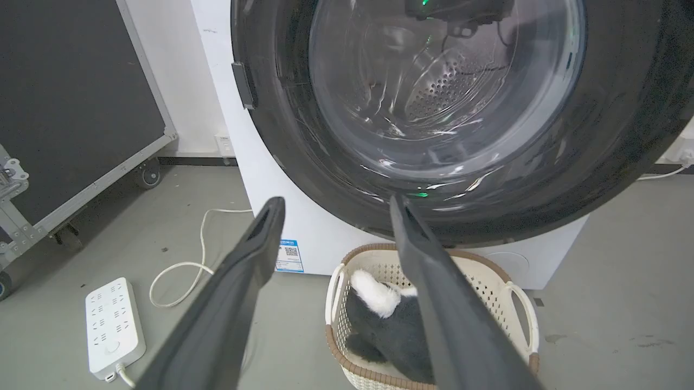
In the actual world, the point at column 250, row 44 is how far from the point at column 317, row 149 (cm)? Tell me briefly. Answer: Somewhere around 15.8 cm.
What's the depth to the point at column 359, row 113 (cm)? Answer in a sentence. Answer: The depth is 41.0 cm.
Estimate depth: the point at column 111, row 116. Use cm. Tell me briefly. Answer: Around 82.7 cm.
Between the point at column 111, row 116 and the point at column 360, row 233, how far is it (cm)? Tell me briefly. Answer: 89.7 cm or so.
